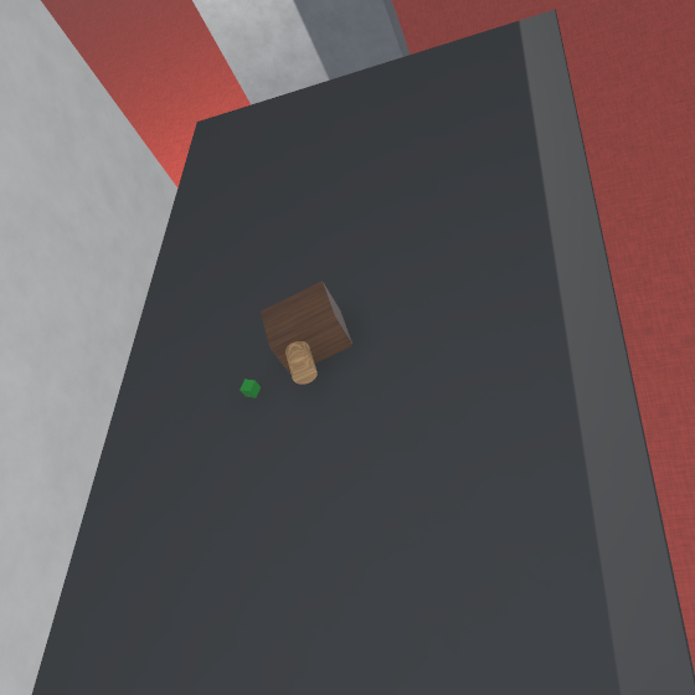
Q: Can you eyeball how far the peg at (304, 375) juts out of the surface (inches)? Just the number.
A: 2
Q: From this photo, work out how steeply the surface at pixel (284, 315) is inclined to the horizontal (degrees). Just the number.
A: 0
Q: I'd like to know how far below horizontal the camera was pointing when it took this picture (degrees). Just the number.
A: 48
